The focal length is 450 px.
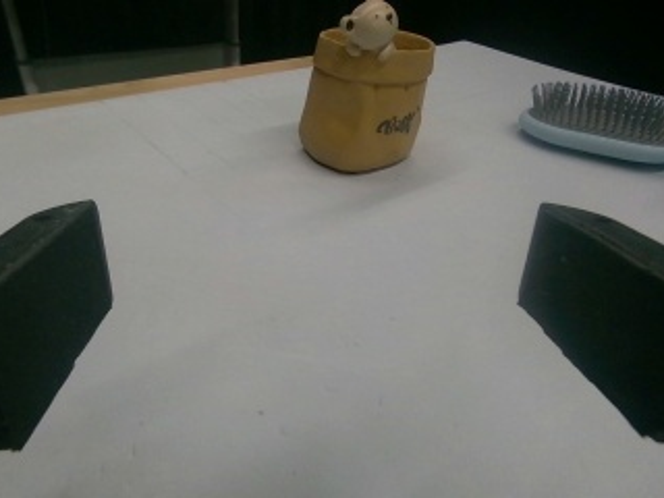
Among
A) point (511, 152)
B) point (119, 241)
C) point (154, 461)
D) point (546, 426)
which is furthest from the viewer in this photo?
point (511, 152)

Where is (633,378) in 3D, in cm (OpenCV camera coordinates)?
(4.7, 2.0, 7.4)

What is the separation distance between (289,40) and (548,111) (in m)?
2.139

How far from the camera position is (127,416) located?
5.74 inches

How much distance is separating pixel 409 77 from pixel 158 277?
0.191 metres

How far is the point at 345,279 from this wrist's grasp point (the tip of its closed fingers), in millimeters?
112

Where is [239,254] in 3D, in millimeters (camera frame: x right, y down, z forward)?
(-46, 3, 223)

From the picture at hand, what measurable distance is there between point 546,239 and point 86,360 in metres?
0.157

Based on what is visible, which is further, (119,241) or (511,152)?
(511,152)

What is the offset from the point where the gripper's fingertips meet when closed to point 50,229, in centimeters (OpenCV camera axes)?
(-4.3, 0.1, -3.5)

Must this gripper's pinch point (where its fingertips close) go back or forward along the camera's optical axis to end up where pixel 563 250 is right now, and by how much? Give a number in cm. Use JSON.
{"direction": "back", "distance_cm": 2.0}

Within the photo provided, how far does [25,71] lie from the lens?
133.4 cm

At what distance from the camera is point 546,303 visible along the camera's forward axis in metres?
0.092

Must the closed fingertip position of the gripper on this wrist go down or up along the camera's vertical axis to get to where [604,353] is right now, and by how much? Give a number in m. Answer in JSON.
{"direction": "down", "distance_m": 0.022}

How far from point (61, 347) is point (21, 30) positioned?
5.541 feet

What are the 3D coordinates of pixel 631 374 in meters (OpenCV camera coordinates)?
(0.047, 0.020, 0.074)

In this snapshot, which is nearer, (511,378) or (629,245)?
(629,245)

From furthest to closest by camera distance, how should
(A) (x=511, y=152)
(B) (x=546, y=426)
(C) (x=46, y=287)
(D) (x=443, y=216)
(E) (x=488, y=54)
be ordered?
1. (E) (x=488, y=54)
2. (A) (x=511, y=152)
3. (D) (x=443, y=216)
4. (B) (x=546, y=426)
5. (C) (x=46, y=287)

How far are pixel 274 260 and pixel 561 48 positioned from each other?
1.295 m

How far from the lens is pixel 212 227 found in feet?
0.783

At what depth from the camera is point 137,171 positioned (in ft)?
0.910

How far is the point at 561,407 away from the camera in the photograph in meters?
0.173

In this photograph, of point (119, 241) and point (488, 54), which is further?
point (488, 54)

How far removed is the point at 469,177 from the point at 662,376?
26.5cm

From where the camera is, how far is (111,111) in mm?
353

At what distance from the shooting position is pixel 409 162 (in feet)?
1.086

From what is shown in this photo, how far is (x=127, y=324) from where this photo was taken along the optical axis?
0.177 metres
